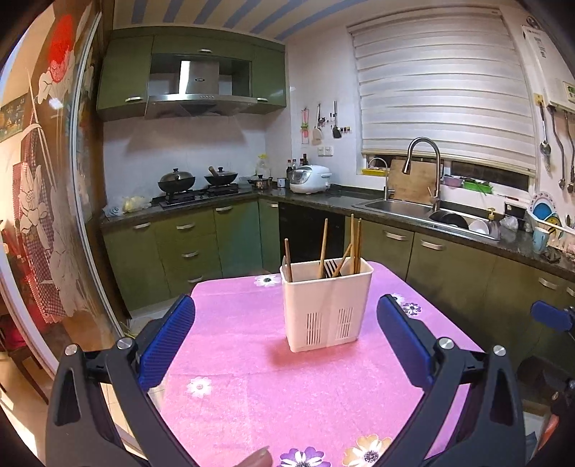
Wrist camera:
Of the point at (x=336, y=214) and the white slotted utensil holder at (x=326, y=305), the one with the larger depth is the point at (x=336, y=214).
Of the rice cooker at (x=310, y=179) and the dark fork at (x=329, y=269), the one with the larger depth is the rice cooker.
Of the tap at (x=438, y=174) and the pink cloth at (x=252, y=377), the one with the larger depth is the tap.
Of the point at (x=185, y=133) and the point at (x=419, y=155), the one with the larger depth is the point at (x=185, y=133).
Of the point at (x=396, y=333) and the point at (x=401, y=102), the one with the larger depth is the point at (x=401, y=102).
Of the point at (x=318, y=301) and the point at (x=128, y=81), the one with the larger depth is the point at (x=128, y=81).
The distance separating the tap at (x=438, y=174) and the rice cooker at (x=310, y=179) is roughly 88.7 cm.
